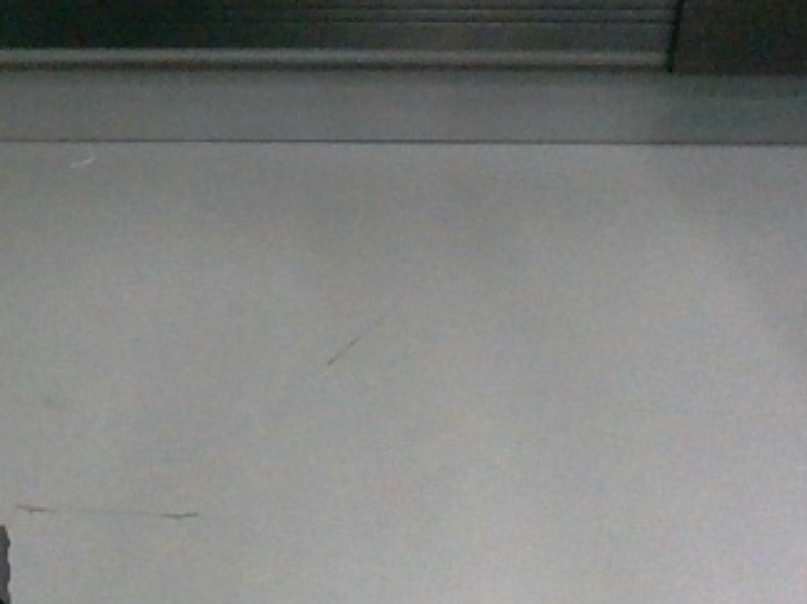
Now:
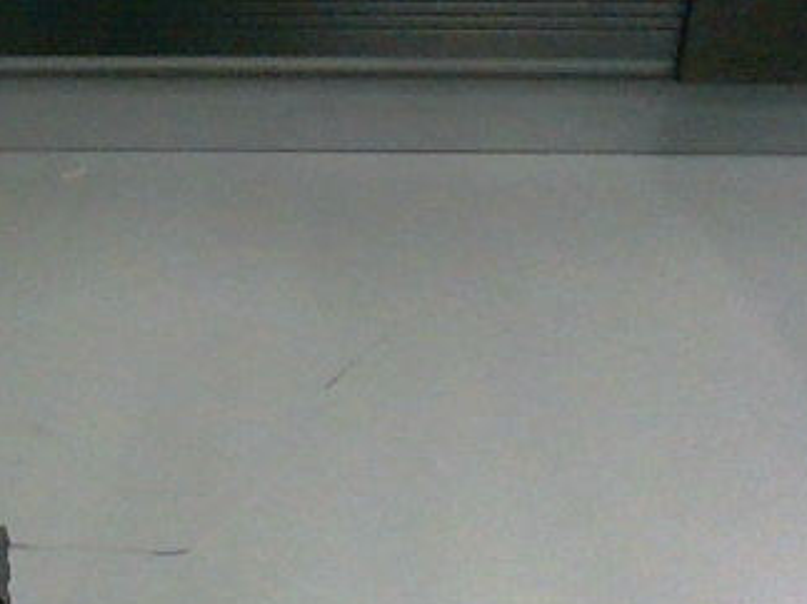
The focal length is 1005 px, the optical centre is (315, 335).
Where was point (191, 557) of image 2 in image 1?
[197, 533]
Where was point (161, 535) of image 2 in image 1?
[167, 512]
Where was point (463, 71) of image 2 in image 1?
[462, 64]
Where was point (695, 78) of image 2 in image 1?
[688, 70]
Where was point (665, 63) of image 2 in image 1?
[658, 55]
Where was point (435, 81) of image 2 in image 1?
[435, 74]
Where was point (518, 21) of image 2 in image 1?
[516, 15]
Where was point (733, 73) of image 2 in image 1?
[728, 66]
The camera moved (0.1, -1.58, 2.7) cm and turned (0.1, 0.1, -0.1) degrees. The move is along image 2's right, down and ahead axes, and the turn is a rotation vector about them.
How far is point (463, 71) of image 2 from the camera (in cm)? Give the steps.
Match in image 1: (462, 64)
Lens distortion: small
With the camera's turn undone = (462, 64) rotated by (-0.1, -0.1, 0.1) degrees = (461, 66)
Parallax in y = 66 − 71 = -5 px, too small to triangulate
Depth by eye ≈ 171.0 cm
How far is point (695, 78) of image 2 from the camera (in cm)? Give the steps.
Match in image 1: (688, 70)
Lens distortion: small
With the camera's turn undone = (688, 70) rotated by (-0.1, -0.1, 0.1) degrees = (686, 73)
Parallax in x = 686 − 695 = -9 px, too small to triangulate
Depth by eye ≈ 168.5 cm
